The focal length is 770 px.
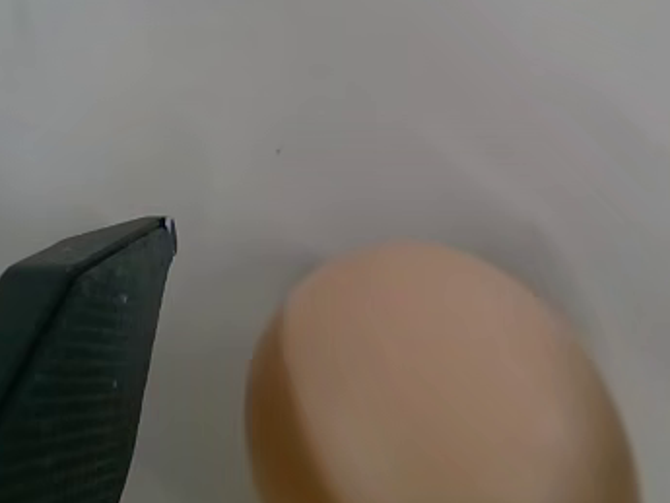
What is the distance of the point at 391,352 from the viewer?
0.296ft

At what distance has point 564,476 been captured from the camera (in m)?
0.084

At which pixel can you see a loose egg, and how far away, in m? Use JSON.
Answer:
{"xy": [443, 467], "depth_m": 0.081}

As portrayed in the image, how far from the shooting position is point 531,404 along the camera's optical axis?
0.088 meters

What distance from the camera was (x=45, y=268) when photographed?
0.076 m

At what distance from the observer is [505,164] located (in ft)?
0.450

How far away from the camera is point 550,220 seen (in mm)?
127

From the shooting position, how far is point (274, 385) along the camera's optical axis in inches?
3.57

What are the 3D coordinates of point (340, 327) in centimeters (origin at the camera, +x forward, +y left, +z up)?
(9.4, -0.1, -0.9)

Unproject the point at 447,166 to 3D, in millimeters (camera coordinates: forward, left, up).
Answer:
(137, -20, 16)

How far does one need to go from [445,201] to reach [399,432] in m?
0.056

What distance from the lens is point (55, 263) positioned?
3.01 inches
